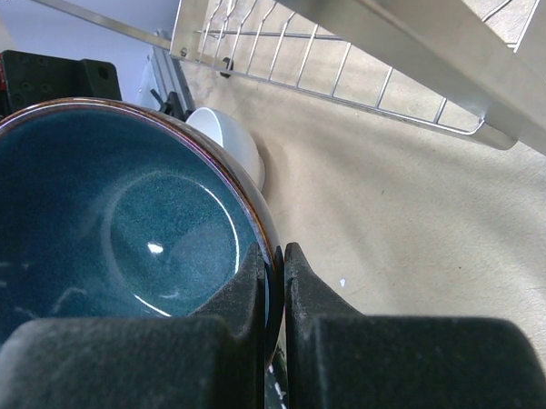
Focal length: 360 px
How far are point column 127, row 122 and point column 224, row 167 from each other in m?

0.048

How far are the bowl at column 100, row 229 and point column 531, row 146 from each other in m?

0.194

How far are point column 312, row 55 and point column 66, row 269 from each other in m?

0.253

How far are point column 68, row 120 and point column 58, row 357 from each other in m?

0.124

Which is the more distant of point column 312, row 55 and point column 58, row 357?

point column 312, row 55

